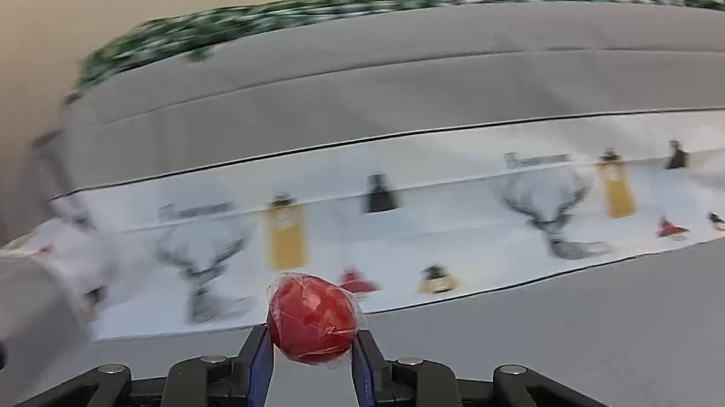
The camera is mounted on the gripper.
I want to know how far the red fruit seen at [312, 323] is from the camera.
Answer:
5.0 inches.
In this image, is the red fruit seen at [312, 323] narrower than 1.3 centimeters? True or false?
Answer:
False.
